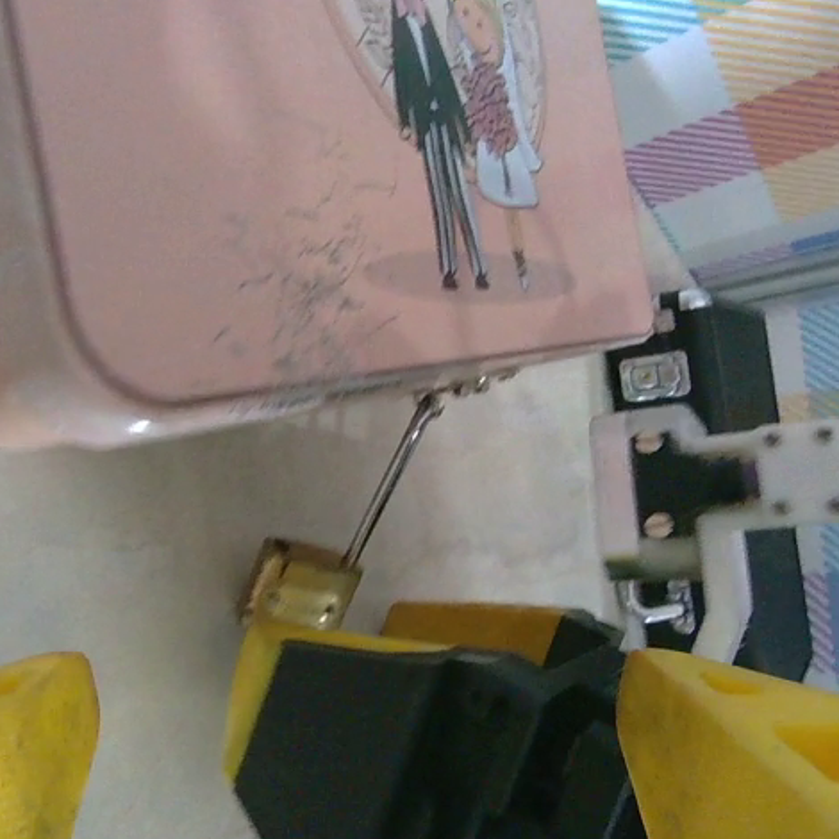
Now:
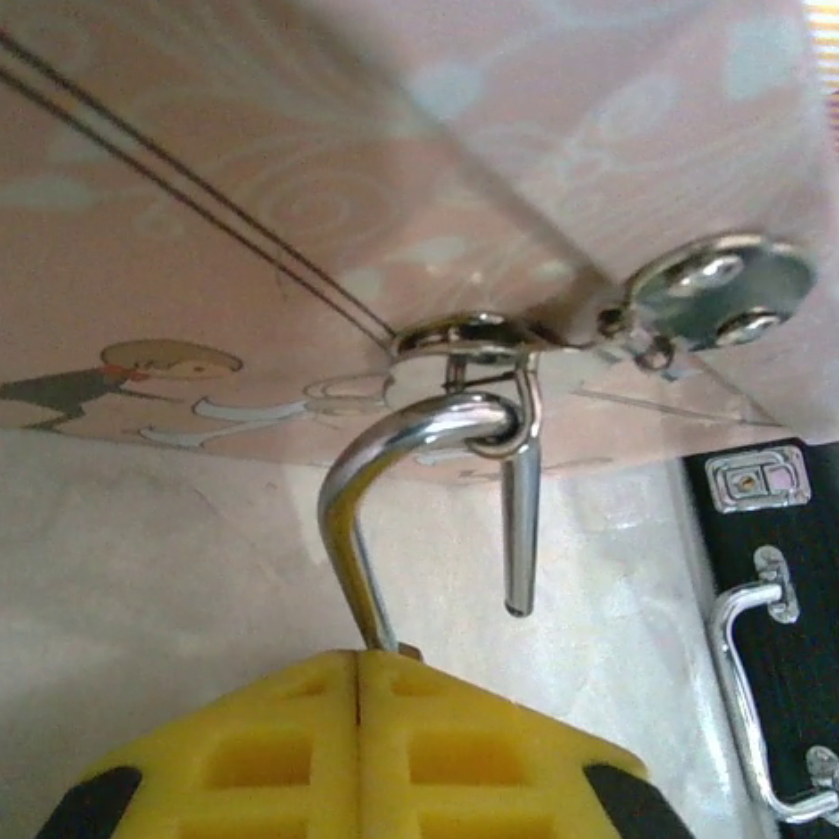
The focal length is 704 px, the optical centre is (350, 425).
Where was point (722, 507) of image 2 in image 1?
[627, 396]
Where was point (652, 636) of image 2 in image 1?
[544, 455]
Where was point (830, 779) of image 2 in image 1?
[681, 596]
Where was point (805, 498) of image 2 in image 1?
[686, 391]
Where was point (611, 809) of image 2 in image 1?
on the gripper
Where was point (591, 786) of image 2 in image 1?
on the gripper
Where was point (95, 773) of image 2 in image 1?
on the gripper
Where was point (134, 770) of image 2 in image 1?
on the gripper
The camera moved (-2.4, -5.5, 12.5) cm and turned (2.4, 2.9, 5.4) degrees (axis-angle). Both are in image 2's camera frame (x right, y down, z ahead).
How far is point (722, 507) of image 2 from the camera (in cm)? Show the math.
In image 1: (627, 396)
Lens distortion: small
Corrected for the turn = (627, 396) rotated by (-2.4, -2.9, -5.4) degrees = (584, 402)
Shift in x = 584 − 722 = -138 px
Pixels from centre = 584 − 350 = 234 px
Depth = (focal length × move right − pixels from centre × move ahead) / shift = (704 × (-2.4) − 234 × 12.5) / (-138) = (-1689.6 − 2925) / (-138) = -4614.6 / (-138) = 33.4 cm
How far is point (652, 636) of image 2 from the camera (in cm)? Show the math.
In image 1: (544, 455)
Lens distortion: small
Corrected for the turn = (544, 455) rotated by (-2.4, -2.9, -5.4) degrees = (510, 467)
Shift in y = 467 − 636 = -169 px
Pixels from centre = 467 − 425 = 42 px
Depth = (focal length × move down − pixels from centre × move ahead) / shift = (704 × (-5.5) − 42 × 12.5) / (-169) = (-3872 − 525) / (-169) = -4397 / (-169) = 26.0 cm
